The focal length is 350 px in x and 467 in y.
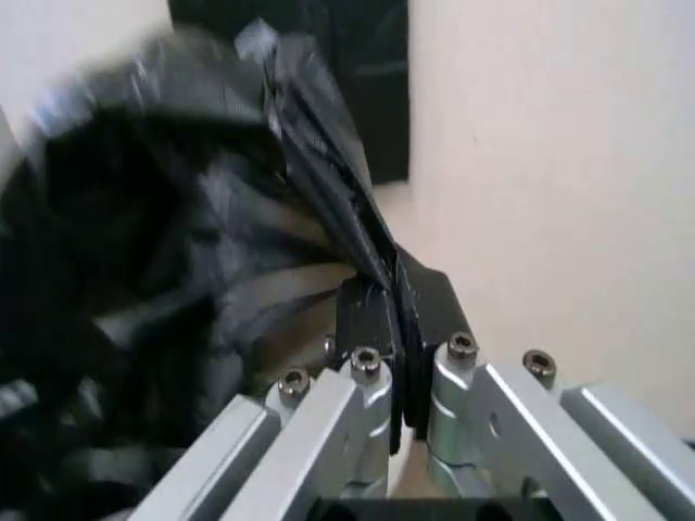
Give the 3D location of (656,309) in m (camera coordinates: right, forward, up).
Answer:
(0.432, 0.477, -0.047)

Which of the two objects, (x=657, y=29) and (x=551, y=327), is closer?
(x=657, y=29)

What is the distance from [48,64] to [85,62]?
71 millimetres

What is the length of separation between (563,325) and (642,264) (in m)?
0.113

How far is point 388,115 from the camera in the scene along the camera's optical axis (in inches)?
17.31

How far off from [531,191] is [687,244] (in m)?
0.196

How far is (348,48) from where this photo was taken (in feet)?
1.375

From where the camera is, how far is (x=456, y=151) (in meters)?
0.460

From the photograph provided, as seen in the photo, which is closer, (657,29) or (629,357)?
(657,29)

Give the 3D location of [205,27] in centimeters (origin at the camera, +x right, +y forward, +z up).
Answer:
(-16.9, 43.5, 22.0)

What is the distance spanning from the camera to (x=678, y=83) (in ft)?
1.244

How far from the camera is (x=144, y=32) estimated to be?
48.6 centimetres

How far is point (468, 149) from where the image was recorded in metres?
0.456

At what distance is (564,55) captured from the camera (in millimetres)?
393

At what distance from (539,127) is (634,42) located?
106mm

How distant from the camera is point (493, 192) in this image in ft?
1.539

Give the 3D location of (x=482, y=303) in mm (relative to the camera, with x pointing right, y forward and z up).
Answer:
(214, 536, -45)

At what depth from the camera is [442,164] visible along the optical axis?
47.1cm

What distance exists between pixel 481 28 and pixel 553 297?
0.299 m

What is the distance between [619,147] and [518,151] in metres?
0.112
